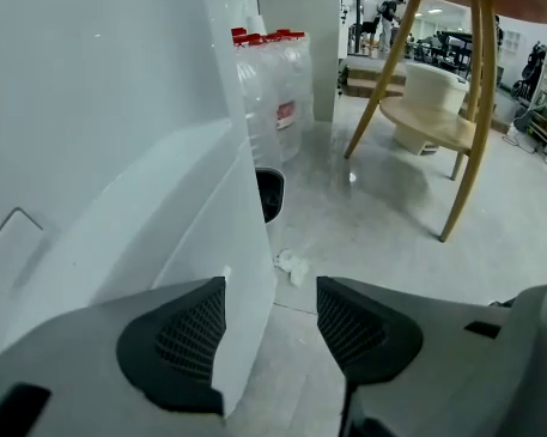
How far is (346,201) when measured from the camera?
589mm

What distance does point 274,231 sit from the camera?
367 mm

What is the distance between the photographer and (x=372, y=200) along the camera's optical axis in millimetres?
581

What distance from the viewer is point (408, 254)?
0.45 metres

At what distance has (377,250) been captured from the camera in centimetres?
47.3

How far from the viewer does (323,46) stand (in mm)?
637

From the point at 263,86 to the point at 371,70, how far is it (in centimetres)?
174.4

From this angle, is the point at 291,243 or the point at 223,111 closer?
the point at 223,111

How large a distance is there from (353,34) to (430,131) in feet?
7.71

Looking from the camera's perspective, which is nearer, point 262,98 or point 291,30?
point 262,98

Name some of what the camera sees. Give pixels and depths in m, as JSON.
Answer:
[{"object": "black-lined bin", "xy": [267, 190], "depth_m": 0.434}]

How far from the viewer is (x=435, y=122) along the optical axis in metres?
0.38

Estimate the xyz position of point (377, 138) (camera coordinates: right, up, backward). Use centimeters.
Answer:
(56.4, 41.5, -82.3)

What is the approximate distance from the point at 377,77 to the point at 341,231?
5.778 ft

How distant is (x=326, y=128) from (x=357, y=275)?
0.81 m

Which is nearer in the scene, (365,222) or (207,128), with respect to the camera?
(207,128)

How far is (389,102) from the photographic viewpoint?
472 mm

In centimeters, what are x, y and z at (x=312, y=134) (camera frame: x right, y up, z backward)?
(21.3, 44.3, -87.8)
